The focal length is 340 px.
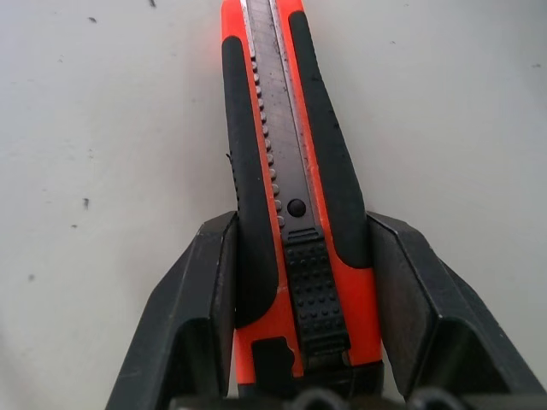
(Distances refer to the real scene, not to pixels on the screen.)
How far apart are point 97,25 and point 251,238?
0.095 metres

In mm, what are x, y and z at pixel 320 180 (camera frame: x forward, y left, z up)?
(90, -12, 7)

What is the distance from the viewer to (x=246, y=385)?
78 mm

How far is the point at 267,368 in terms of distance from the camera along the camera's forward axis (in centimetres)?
7.8

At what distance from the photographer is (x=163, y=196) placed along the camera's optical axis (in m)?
0.097

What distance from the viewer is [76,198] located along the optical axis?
101 millimetres

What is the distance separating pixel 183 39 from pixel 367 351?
107 mm

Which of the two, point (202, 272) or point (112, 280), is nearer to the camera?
point (202, 272)

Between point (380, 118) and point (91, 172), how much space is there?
9.0 centimetres

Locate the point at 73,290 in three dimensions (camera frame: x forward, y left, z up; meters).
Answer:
(0.094, 0.056, -0.024)

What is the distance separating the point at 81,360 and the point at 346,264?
0.243 ft

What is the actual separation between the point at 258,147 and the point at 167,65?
44 millimetres

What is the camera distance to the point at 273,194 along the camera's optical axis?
9.0 centimetres

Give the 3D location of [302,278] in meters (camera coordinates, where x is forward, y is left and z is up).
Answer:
(0.082, -0.007, -0.018)

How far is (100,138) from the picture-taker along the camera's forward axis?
0.105 meters

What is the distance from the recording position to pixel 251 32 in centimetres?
10.6

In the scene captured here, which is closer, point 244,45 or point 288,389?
point 288,389

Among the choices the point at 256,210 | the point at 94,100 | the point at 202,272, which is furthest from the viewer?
the point at 94,100

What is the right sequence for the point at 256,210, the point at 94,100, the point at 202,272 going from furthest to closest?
the point at 94,100, the point at 256,210, the point at 202,272

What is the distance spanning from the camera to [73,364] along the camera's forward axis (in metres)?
0.089

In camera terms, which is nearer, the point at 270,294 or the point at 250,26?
the point at 270,294

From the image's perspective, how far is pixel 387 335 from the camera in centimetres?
7.9

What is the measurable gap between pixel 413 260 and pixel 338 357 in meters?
0.029
